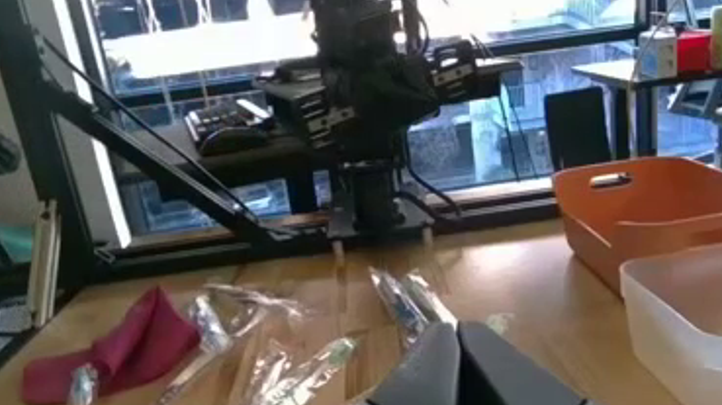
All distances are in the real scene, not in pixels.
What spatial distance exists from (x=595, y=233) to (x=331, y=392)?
10.47 inches

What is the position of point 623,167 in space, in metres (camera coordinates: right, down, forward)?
(0.276, -0.037, 0.653)

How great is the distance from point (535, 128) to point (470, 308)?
3.218 m

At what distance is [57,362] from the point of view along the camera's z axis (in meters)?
0.544

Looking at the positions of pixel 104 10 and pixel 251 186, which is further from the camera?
pixel 104 10

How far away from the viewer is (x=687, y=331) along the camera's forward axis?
0.343 m

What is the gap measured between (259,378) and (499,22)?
130.98 inches

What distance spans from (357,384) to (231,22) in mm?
3224

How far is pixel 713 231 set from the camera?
18.40 inches

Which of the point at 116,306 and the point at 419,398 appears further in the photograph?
the point at 116,306

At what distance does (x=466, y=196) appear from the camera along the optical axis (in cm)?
83.5

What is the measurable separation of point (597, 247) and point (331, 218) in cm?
33.6

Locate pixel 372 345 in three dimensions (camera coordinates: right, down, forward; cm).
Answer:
(1.1, 11.6, 51.0)

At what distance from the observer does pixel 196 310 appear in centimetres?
60.9

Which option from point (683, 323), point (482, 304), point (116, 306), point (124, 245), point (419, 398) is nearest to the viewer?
point (419, 398)

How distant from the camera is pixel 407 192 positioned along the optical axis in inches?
30.45

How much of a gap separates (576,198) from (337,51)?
0.927ft

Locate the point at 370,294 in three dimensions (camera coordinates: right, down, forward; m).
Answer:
(0.011, 0.090, 0.614)

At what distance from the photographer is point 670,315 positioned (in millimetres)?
361

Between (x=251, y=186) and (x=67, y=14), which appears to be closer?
(x=251, y=186)

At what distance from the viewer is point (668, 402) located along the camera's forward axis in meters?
0.379

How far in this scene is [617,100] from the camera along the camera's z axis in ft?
9.571

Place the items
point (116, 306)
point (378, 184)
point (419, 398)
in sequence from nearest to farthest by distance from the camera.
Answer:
point (419, 398), point (116, 306), point (378, 184)
